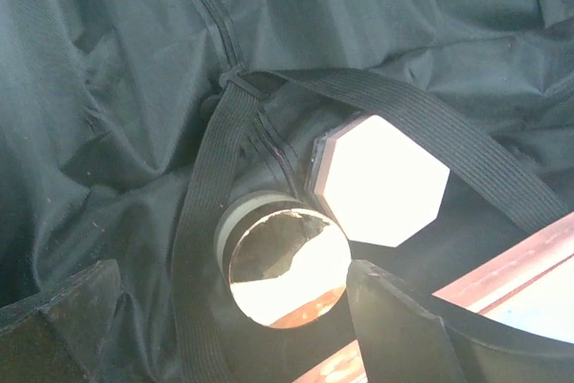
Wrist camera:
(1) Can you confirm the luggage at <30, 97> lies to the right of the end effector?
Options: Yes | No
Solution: No
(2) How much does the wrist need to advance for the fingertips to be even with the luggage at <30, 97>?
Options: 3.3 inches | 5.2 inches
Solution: 3.3 inches
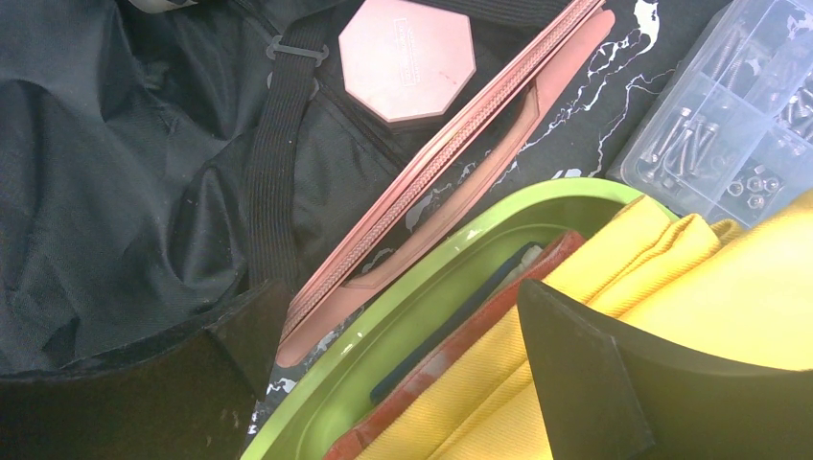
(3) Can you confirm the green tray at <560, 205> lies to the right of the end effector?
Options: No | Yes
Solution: Yes
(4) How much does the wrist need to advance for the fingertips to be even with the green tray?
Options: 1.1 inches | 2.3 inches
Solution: 2.3 inches
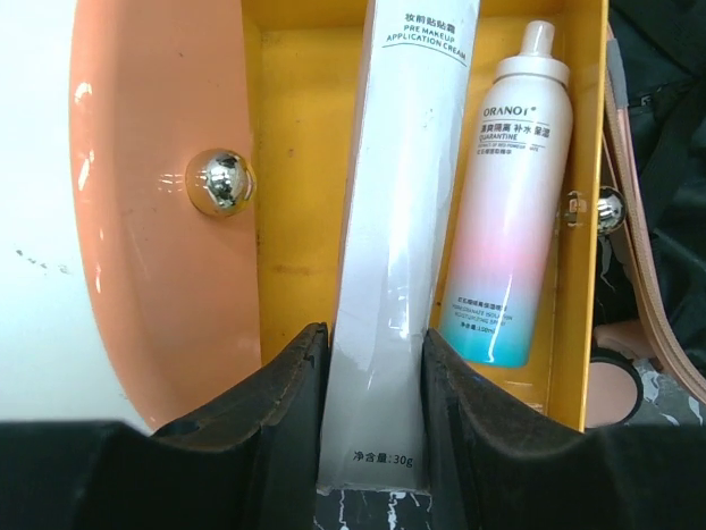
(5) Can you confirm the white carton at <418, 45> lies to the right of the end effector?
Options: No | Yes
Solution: Yes
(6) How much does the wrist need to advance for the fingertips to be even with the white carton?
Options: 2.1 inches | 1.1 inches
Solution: 2.1 inches
